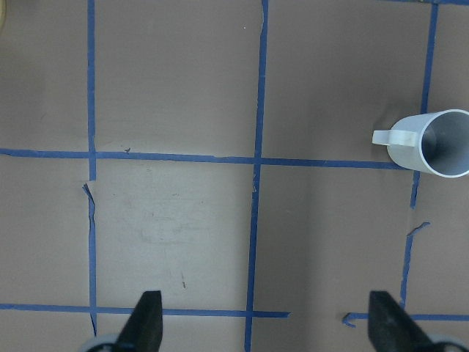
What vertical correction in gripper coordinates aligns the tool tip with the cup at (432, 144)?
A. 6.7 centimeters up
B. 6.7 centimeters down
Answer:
A. 6.7 centimeters up
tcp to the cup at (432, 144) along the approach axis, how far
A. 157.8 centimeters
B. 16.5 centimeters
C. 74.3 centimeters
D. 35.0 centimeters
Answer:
D. 35.0 centimeters
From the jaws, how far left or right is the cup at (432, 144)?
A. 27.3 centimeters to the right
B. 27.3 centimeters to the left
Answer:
A. 27.3 centimeters to the right
